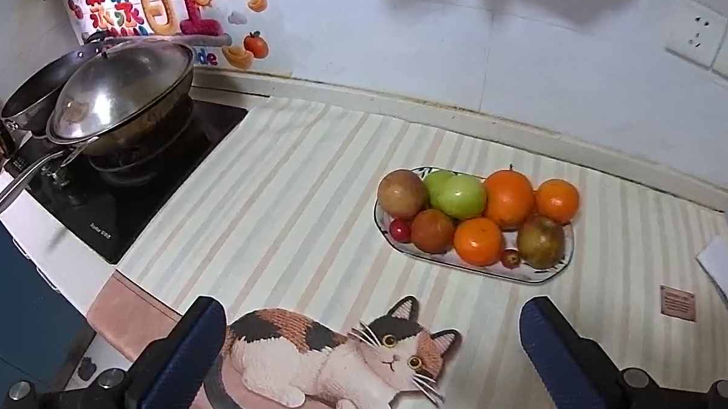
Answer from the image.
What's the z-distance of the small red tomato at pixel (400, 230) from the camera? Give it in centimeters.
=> about 46.1 centimeters
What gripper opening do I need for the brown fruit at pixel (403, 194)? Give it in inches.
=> about 2.4 inches
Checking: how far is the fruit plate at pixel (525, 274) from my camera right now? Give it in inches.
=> about 17.0 inches
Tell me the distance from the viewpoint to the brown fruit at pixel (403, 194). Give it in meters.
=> about 0.459 meters
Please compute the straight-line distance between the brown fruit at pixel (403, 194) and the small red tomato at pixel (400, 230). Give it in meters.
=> about 0.045 meters
